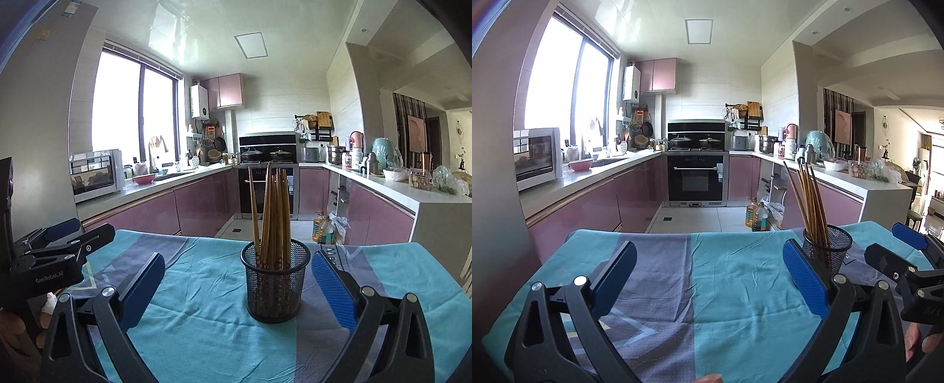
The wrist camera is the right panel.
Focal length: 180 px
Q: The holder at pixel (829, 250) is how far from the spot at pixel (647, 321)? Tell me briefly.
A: About 0.28 m, straight-line.
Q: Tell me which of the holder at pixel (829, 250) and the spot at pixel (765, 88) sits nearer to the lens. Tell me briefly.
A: It looks like the holder at pixel (829, 250) is nearer.
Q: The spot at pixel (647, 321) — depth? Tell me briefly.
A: Its depth is about 0.19 m.
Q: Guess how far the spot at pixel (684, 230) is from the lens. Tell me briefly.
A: Estimated at 1.99 m.
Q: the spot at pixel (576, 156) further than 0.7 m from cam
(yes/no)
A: Yes
